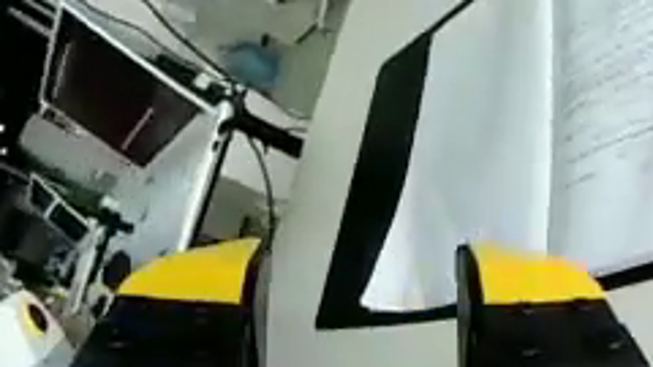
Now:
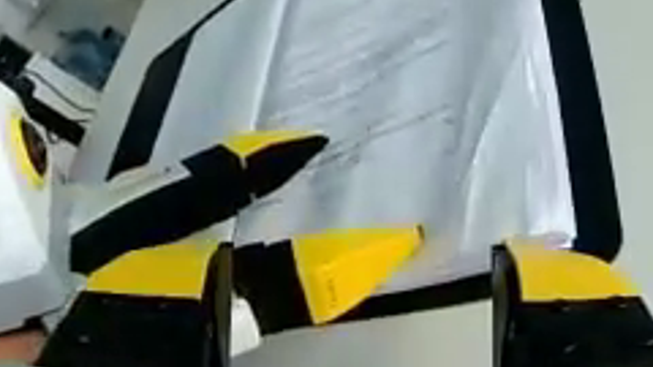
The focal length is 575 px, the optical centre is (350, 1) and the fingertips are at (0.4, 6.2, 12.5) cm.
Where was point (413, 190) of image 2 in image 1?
out of view
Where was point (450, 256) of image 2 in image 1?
out of view
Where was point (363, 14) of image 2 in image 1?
[646, 2]
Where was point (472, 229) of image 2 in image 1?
out of view
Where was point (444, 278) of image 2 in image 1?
out of view
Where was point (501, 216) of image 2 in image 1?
out of view
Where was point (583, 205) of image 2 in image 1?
out of view
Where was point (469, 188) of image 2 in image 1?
out of view
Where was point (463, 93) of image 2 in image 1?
out of view
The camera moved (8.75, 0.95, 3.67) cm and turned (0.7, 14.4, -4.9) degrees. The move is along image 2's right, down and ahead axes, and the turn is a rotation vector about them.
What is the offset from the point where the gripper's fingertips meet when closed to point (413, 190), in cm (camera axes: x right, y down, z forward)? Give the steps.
In image 1: out of view, so can't triangulate
Depth by eye ≈ 20.9 cm
Right of the camera ≈ 2.4 cm
Down from the camera ≈ 7.2 cm
From the fingertips = (right, down, depth) - fingertips = (2.4, 7.2, 20.9) - (0.4, 6.2, 12.5) = (2.0, 1.0, 8.4) cm
Between the fingers? no
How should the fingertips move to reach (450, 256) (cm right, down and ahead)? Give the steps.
In image 1: out of view, so can't triangulate
Depth by eye ≈ 17.9 cm
Right of the camera ≈ 3.4 cm
Down from the camera ≈ 8.7 cm
From the fingertips = (right, down, depth) - fingertips = (3.4, 8.7, 17.9) - (0.4, 6.2, 12.5) = (3.0, 2.5, 5.4) cm
Between the fingers? no
